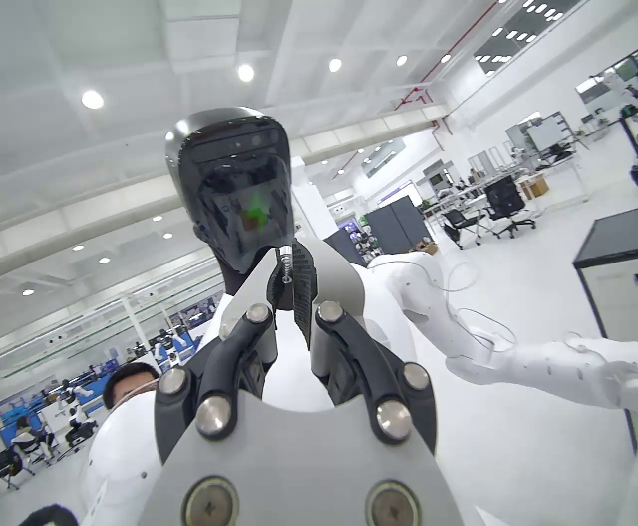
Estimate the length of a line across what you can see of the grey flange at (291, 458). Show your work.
Real size ≈ 5.9 cm
Edge pixels: (168, 458), (433, 458)
Apparent size = 433 - 168 = 265 px
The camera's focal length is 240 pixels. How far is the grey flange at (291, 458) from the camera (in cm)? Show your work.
Depth = focal length · real size / apparent size = 240 · 5.9 / 265 = 5.3 cm
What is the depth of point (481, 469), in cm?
97.5
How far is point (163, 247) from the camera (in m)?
6.26
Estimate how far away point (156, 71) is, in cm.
314.5
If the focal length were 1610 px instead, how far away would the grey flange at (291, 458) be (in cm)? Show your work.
Depth = focal length · real size / apparent size = 1610 · 5.9 / 265 = 35.8 cm
